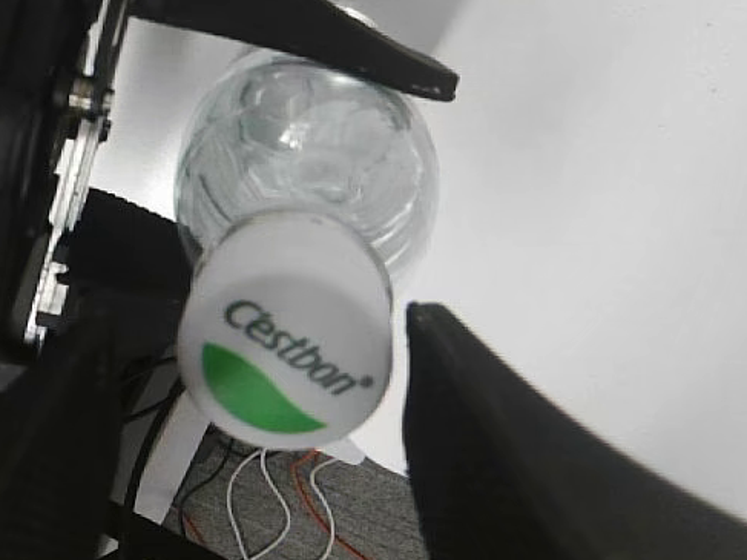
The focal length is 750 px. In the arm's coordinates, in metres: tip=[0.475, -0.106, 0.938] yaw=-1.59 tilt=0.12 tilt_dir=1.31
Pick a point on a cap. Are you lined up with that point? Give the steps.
Cap: at (289, 350)
Where the gripper would land: (261, 367)
Error right in the picture ≈ 0.006 m
Error up in the picture ≈ 0.014 m
Picture right, in the arm's axes = (cos(yaw), sin(yaw)) = (cos(-1.59), sin(-1.59)) = (-0.019, -1.000)
Picture up, in the arm's axes = (-sin(yaw), cos(yaw)) = (1.000, -0.019)
Move = error right × picture right + error up × picture up = 0.006 × (-0.019, -1.000) + 0.014 × (1.000, -0.019) = (0.014, -0.006) m
Target = tip + move = (0.475, -0.106) + (0.014, -0.006) = (0.489, -0.112) m
Distance to move = √(0.014² + (-0.006)²) = 0.015 m
Lined up (within 0.02 m)? 0.015 < 0.02, so yes
